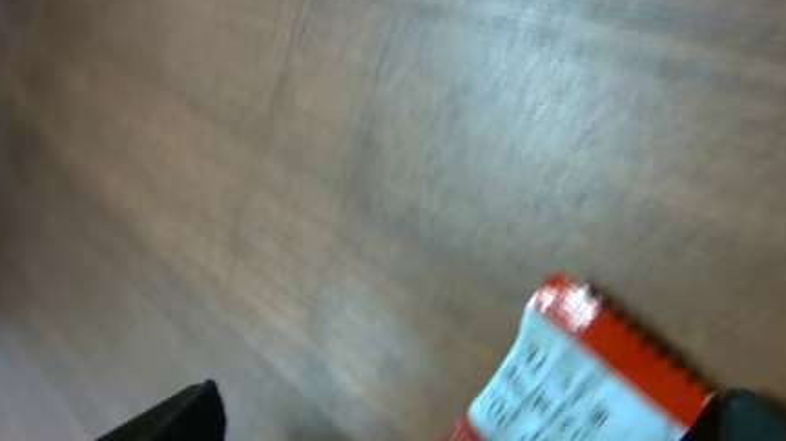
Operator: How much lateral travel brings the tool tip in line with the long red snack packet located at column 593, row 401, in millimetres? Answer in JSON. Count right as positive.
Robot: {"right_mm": 21}
